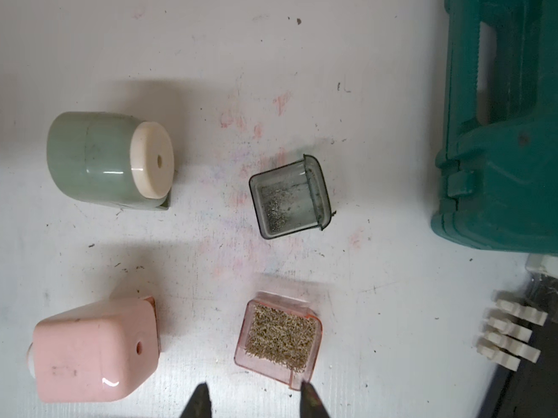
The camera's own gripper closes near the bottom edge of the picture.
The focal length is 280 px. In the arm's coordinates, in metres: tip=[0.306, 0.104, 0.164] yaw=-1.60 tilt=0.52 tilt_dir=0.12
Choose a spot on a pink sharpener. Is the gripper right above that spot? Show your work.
Pink sharpener: pixel (95, 349)
Where the gripper would land: (266, 315)
Gap right in the picture ≈ -0.108 m
Gap up in the picture ≈ -0.010 m
Picture right, in the arm's axes = (cos(yaw), sin(yaw)) = (cos(-1.60), sin(-1.60)) = (-0.029, -1.000)
Picture up, in the arm's axes = (-sin(yaw), cos(yaw)) = (1.000, -0.029)
Move = gap right · picture right + gap up · picture up = -0.108 · (-0.029, -1.000) + (-0.010) · (1.000, -0.029) = (-0.007, 0.108) m
Goal = tip + move = (0.306, 0.104) + (-0.007, 0.108) = (0.299, 0.212) m
Distance to move = √((-0.007)² + 0.108²) = 0.108 m
Lined up (within 0.02 m)? 0.108 ≥ 0.02, so no
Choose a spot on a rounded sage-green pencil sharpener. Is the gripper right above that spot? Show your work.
Rounded sage-green pencil sharpener: pixel (105, 159)
Where the gripper would land: (266, 315)
Gap right in the picture ≈ -0.100 m
Gap up in the picture ≈ 0.102 m
Picture right, in the arm's axes = (cos(yaw), sin(yaw)) = (cos(-1.60), sin(-1.60)) = (-0.029, -1.000)
Picture up, in the arm's axes = (-sin(yaw), cos(yaw)) = (1.000, -0.029)
Move = gap right · picture right + gap up · picture up = -0.100 · (-0.029, -1.000) + 0.102 · (1.000, -0.029) = (0.105, 0.097) m
Goal = tip + move = (0.306, 0.104) + (0.105, 0.097) = (0.411, 0.201) m
Distance to move = √(0.105² + 0.097²) = 0.143 m
Lined up (within 0.02 m)? 0.143 ≥ 0.02, so no
